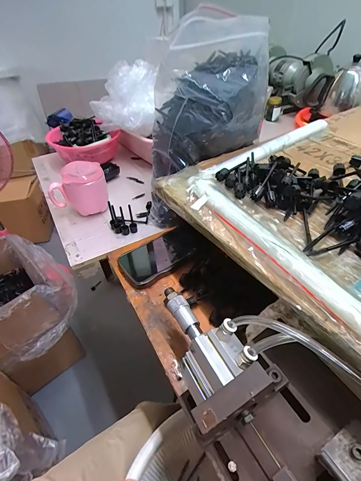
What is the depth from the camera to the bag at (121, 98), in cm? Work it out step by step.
Edge pixels: (139, 59), (139, 135)
Real span parallel to the image plane ≈ 18.4 cm
Span in pixels = 135 - 59 = 76 px
Focal length ≈ 270 px
Distance from the camera = focal length * real span / span in pixels = 270 * 18.4 / 76 = 65.4 cm
